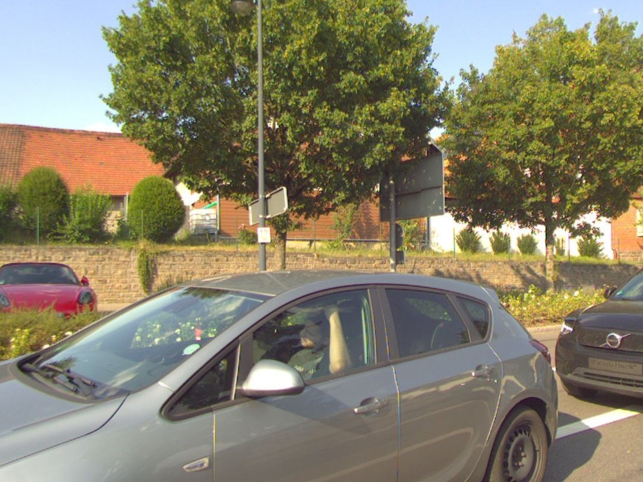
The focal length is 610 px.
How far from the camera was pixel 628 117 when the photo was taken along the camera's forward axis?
53.1ft

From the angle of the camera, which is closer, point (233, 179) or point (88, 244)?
point (233, 179)

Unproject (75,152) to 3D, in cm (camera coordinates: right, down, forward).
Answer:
(-1608, -558, 4121)

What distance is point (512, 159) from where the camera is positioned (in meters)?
17.2

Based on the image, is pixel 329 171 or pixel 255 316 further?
pixel 329 171

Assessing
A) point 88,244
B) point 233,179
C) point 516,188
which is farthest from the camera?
point 88,244

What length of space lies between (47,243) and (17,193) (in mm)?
2354

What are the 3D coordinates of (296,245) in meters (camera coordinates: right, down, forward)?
(-1.10, 0.21, 27.22)

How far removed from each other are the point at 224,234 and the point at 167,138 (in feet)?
44.2

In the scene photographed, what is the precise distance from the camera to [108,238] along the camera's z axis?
2277 centimetres

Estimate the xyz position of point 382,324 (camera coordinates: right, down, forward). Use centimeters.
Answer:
(33, 43, 328)

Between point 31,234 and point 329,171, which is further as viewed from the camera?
point 31,234

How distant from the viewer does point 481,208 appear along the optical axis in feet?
64.9

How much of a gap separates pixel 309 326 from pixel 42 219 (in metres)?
20.6

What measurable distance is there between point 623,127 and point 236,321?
16527 millimetres

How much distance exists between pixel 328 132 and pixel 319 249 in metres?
14.1

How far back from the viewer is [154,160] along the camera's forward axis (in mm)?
14212

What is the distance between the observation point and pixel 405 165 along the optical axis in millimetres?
13998

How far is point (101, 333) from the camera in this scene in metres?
3.52

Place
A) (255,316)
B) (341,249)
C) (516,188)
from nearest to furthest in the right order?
1. (255,316)
2. (516,188)
3. (341,249)

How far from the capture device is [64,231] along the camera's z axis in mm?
21841

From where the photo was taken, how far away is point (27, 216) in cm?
2173

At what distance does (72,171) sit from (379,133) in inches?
1244
